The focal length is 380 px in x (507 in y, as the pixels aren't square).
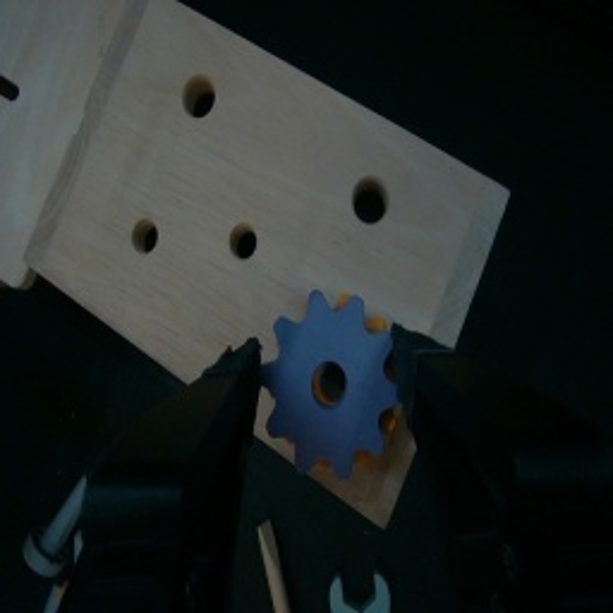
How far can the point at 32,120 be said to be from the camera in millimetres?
215

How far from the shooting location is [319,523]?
0.28 metres

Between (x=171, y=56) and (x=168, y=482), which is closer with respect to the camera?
(x=168, y=482)

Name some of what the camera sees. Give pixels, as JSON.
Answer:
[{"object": "orange gear", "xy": [389, 422]}, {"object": "purple gear", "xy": [329, 377]}]

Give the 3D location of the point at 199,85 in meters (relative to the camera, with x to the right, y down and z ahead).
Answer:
(-0.055, -0.084, 0.190)

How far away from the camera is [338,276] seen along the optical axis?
171 mm

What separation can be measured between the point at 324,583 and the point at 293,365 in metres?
0.20

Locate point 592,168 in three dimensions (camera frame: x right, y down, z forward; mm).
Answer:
(208, -75, 272)

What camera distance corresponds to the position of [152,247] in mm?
197

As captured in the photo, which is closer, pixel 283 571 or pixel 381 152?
pixel 381 152

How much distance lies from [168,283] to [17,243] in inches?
4.10

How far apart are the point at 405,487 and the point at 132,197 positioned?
0.767 feet

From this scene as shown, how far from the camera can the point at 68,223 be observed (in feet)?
0.63

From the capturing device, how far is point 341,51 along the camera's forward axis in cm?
30.3

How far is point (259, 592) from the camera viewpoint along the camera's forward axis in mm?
285

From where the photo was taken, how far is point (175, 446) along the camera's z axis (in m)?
0.08

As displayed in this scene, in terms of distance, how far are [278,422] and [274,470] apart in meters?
0.17

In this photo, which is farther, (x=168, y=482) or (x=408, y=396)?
(x=408, y=396)
